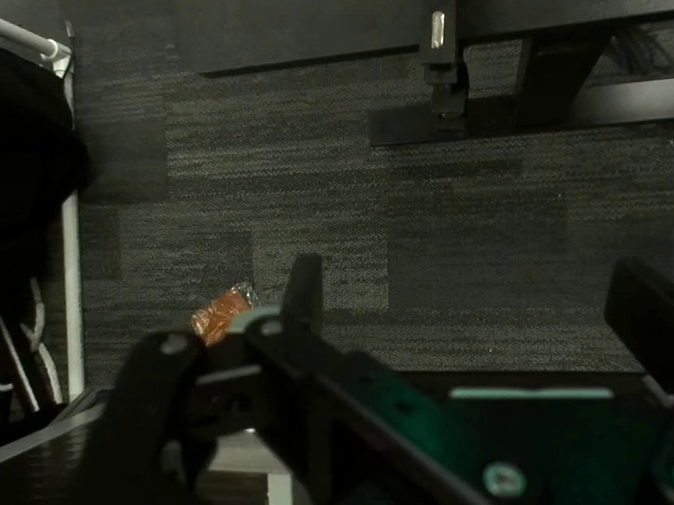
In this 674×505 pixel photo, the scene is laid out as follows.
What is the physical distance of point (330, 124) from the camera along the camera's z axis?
1124mm

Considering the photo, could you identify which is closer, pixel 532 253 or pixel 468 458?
pixel 468 458

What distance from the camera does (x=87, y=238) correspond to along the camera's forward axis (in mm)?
1291

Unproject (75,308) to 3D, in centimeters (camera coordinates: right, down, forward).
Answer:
(-60.6, 12.9, 126.9)

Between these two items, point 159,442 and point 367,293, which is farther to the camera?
point 367,293

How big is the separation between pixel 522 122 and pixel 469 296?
351 millimetres

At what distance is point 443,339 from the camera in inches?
41.74

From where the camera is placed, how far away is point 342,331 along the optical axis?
3.673ft

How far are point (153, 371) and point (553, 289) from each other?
101.0 cm

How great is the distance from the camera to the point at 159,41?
124.1cm

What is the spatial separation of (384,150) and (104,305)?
2.453 feet

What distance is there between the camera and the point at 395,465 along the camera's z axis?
0.251ft

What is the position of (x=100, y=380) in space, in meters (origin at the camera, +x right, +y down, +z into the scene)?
(-0.551, 0.300, 1.274)

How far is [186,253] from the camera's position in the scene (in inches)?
47.95

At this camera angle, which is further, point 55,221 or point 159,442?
point 55,221

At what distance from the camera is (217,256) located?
1198 millimetres

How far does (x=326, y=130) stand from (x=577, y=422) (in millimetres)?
1082

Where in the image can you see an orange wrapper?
[222, 315]
